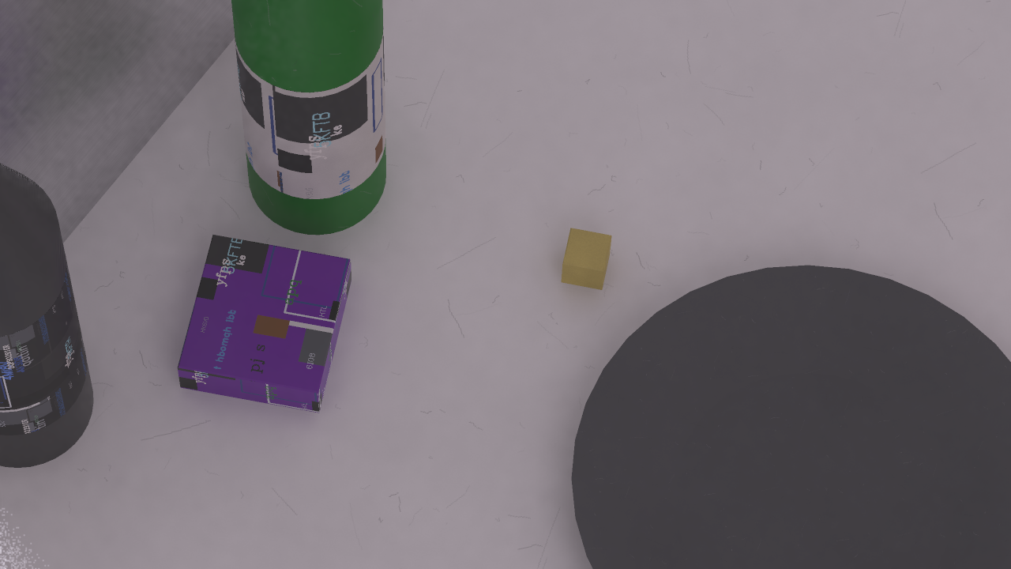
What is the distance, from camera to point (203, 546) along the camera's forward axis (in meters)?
1.715

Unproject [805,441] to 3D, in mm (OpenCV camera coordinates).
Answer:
(158, 83, 1746)

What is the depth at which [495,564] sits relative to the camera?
1.714m

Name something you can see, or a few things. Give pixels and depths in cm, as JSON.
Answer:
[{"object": "box", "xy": [264, 323], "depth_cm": 174.8}]

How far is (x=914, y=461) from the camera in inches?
68.57

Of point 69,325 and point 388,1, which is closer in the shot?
point 69,325

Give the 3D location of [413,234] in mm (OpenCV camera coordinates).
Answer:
(-50, -27, 1804)

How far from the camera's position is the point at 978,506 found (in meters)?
1.726

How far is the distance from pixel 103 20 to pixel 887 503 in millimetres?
478

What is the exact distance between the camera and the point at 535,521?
1726 millimetres

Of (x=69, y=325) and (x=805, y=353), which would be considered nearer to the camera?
(x=69, y=325)

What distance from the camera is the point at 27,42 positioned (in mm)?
1620

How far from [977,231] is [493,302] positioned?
270 mm

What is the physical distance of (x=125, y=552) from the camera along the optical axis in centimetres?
171.2

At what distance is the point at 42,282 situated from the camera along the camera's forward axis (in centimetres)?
158.3

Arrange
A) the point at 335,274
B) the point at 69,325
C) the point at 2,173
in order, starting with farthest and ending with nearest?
the point at 335,274
the point at 69,325
the point at 2,173

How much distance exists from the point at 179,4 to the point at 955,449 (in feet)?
1.557

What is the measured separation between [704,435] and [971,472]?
0.463 ft
